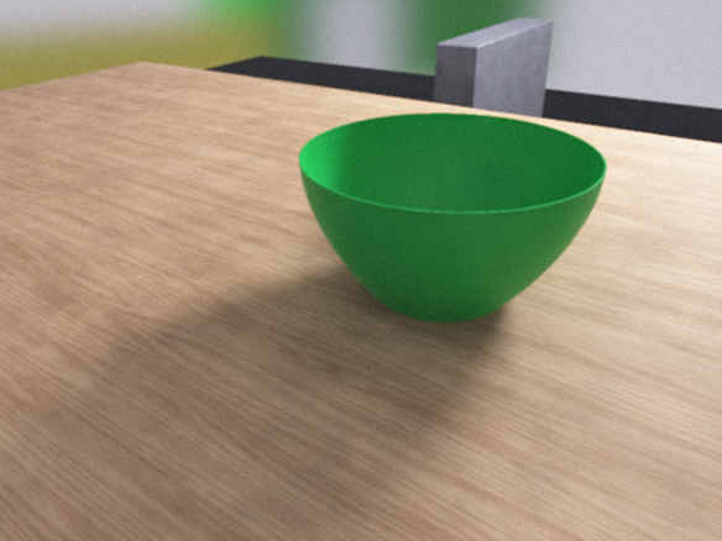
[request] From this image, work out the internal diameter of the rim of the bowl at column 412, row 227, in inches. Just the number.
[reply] 8.6
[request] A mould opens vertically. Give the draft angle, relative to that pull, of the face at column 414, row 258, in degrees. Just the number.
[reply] 20
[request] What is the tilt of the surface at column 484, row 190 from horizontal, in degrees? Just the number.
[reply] 62
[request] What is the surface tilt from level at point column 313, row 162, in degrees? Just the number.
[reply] 79
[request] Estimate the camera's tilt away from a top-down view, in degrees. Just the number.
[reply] 60
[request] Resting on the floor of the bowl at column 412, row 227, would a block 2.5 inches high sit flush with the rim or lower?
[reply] yes
